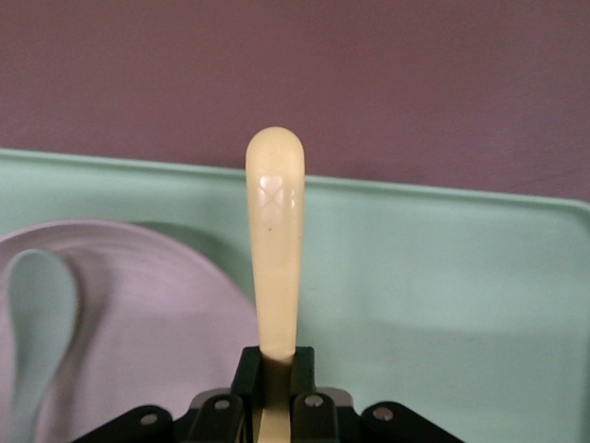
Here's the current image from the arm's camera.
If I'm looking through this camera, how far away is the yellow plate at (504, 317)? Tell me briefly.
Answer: I can't find the yellow plate in this picture.
Given 11 cm, is the point at (524, 214) nearer the camera than that? Return a boolean.
Answer: false
camera to the tray at (474, 303) distance pls
Tell me briefly.
Answer: Roughly 21.3 cm.
